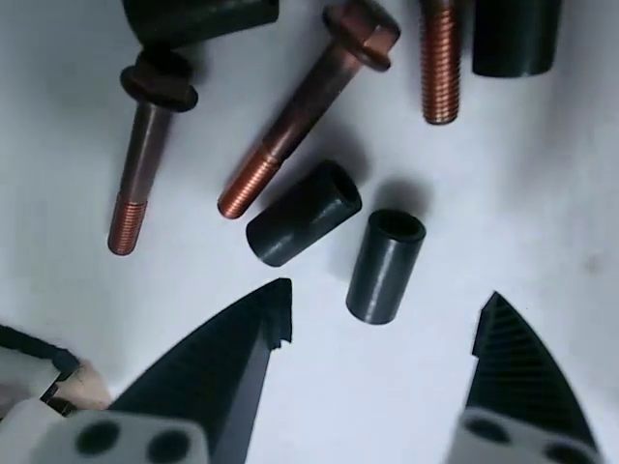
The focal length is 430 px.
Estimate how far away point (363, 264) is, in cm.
13.7
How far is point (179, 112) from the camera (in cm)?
11.8
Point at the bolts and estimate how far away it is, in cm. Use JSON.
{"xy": [302, 113], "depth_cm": 11.6}
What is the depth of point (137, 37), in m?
0.108
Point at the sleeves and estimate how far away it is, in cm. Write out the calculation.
Pixel: (305, 214)
Endpoints: (251, 249), (350, 178)
Apparent size = sqrt((350 - 251)**2 + (249 - 178)**2) = 122 px
Real size ~ 3.8 cm
Distance from the camera = focal length * real size / apparent size = 430 * 3.8 / 122 = 13.4 cm
